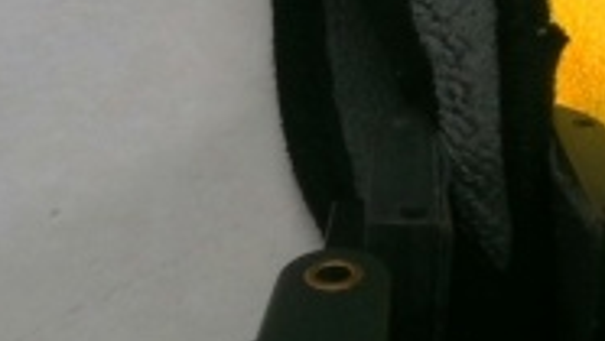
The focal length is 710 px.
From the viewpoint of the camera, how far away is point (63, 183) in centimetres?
12.5

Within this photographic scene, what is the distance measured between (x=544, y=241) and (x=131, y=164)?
73 millimetres

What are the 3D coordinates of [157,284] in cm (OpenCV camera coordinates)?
(-2.3, 1.8, 12.2)

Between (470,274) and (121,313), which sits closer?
(470,274)

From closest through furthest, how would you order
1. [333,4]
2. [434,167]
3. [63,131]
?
[434,167]
[333,4]
[63,131]

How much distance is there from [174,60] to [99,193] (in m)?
0.027

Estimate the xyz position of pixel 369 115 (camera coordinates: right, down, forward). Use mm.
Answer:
(9, -8, 97)

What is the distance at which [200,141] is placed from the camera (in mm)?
128

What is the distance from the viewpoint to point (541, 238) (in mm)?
85

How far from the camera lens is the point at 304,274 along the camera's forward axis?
72 mm

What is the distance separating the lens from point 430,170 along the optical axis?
0.082 m

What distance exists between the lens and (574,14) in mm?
119

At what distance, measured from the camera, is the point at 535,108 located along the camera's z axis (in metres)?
0.092

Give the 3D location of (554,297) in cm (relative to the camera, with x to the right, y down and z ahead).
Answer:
(3.0, 1.5, 8.2)

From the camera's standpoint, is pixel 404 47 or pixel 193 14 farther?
pixel 193 14

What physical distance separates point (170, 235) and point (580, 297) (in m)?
0.072

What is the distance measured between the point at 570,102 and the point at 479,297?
0.152ft

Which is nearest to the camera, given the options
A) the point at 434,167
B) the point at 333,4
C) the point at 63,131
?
the point at 434,167

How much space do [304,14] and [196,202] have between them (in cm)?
3.8

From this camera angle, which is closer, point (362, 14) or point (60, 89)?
point (362, 14)

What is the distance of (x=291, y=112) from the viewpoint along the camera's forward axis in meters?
0.118

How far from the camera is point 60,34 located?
0.431ft
